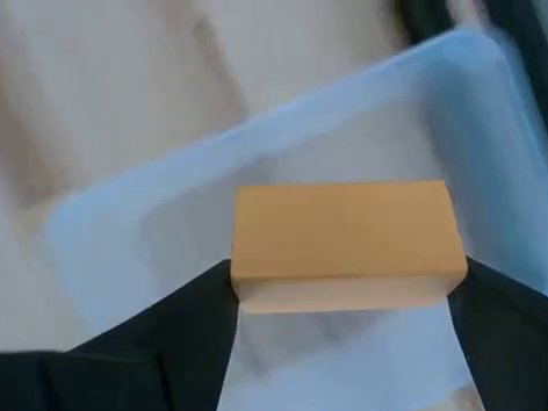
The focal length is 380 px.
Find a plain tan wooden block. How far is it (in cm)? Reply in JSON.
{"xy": [346, 247], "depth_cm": 10.4}
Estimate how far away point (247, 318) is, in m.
0.20
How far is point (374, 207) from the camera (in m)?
0.11
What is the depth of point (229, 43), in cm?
19.4
